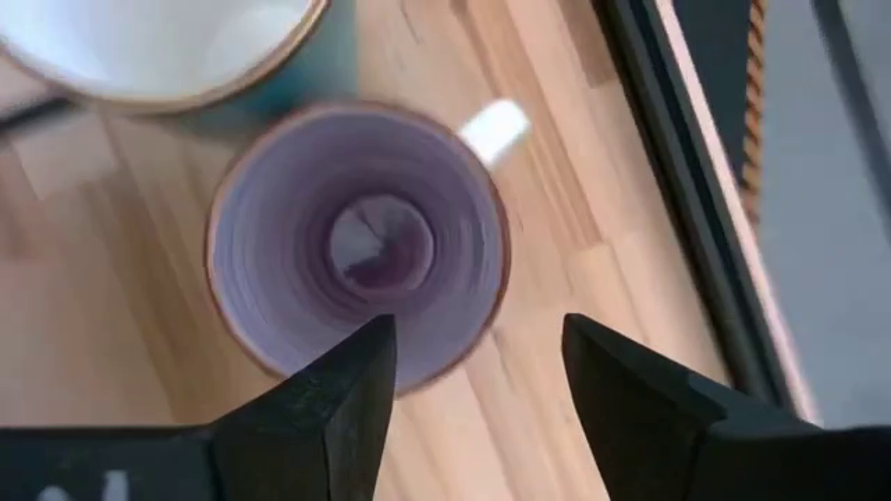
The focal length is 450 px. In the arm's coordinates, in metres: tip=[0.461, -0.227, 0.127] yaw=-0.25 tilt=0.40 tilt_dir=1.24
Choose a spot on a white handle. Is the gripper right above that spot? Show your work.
White handle: at (493, 131)
Spot straight below the gripper: (453, 297)
Gap right in the picture ≈ 0.019 m
Gap up in the picture ≈ 0.086 m
Picture right, in the arm's axes = (cos(yaw), sin(yaw)) = (cos(-0.25), sin(-0.25)) = (0.969, -0.247)
Picture up, in the arm's axes = (-sin(yaw), cos(yaw)) = (0.247, 0.969)
Move = gap right × picture right + gap up × picture up = 0.019 × (0.969, -0.247) + 0.086 × (0.247, 0.969) = (0.040, 0.079) m
New position = tip + move = (0.461, -0.227) + (0.040, 0.079) = (0.501, -0.148) m
Length of the move = √(0.040² + 0.079²) = 0.089 m
Lined up (within 0.02 m)? 0.089 ≥ 0.02, so no
